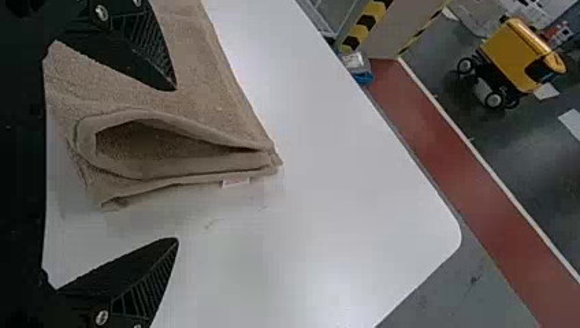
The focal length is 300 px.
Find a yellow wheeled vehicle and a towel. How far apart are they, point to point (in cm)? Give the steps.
Yellow wheeled vehicle: pixel (515, 63), depth ~ 309.7 cm
Towel: pixel (153, 140), depth ~ 24.7 cm
Difference in the image plane ~ 264.7 cm
Depth difference = 309.7 - 24.7 = 285.0 cm
Total distance = sqrt(difference in the image plane**2 + depth difference**2) = sqrt(264.7**2 + 285.0**2) = 389.0 cm
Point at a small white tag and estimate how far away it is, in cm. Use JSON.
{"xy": [240, 181], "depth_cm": 27.7}
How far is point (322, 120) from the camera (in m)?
0.388
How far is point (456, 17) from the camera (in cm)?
530.1
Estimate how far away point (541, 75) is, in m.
3.018
